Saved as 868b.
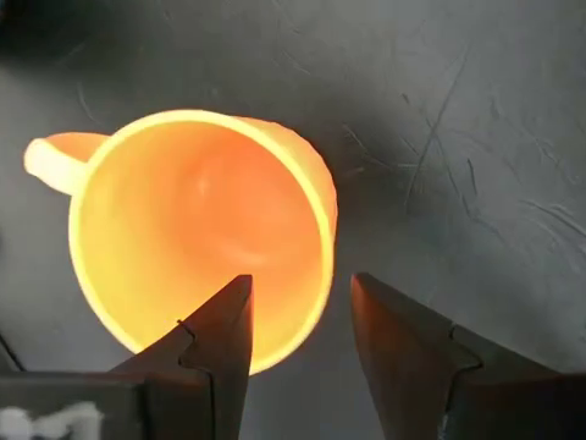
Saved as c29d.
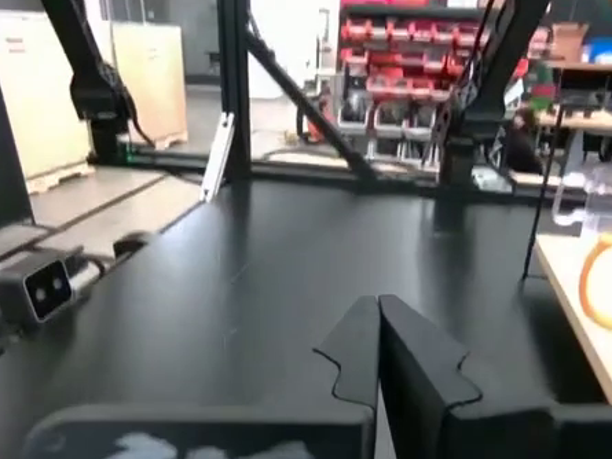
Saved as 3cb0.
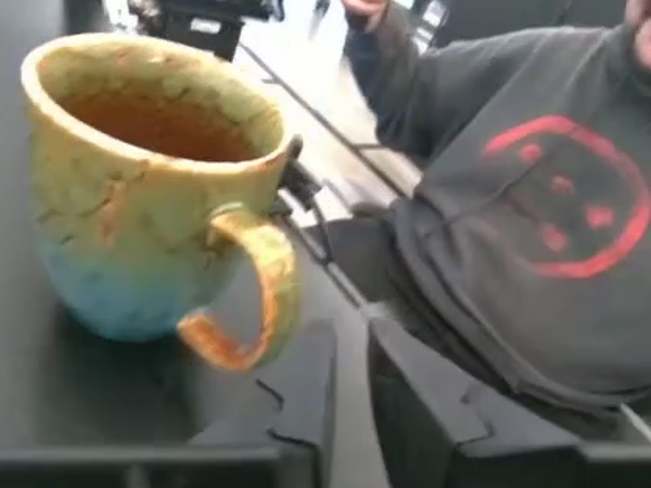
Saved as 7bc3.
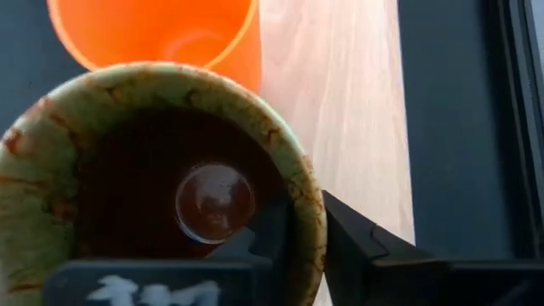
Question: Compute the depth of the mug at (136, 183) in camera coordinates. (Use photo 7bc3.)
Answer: 0.126m

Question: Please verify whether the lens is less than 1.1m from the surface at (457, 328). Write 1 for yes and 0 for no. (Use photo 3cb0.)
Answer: 1

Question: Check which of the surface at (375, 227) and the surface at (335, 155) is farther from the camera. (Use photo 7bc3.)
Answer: the surface at (335, 155)

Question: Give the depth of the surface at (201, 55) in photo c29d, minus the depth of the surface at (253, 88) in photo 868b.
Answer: 4.127m

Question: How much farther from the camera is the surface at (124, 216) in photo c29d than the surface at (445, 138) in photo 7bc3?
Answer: 2.419m

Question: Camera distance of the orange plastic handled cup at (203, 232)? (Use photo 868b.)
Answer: 0.182m

